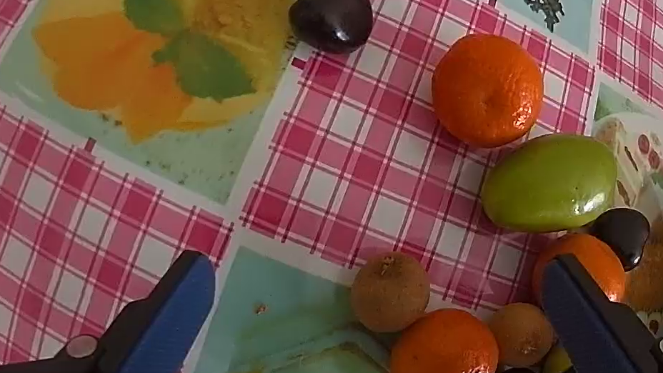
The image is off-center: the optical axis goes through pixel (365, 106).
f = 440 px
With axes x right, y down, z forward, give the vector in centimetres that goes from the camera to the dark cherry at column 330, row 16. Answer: (-1.6, -4.0, 14.7)
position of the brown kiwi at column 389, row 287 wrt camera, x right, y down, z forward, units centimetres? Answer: (0.4, 4.8, 12.9)
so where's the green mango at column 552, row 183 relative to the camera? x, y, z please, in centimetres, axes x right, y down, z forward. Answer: (6.1, 1.8, 14.2)
